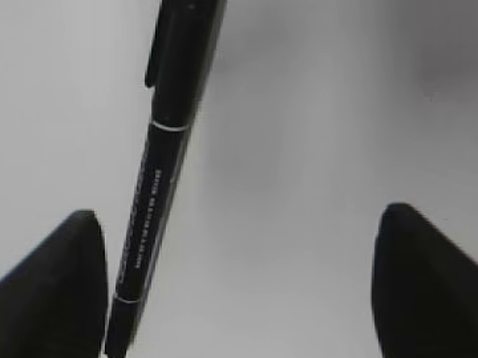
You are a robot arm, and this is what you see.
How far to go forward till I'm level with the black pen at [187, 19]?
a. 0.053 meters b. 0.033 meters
a.
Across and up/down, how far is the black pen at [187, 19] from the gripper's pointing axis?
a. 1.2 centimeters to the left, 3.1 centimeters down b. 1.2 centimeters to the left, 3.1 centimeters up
b.
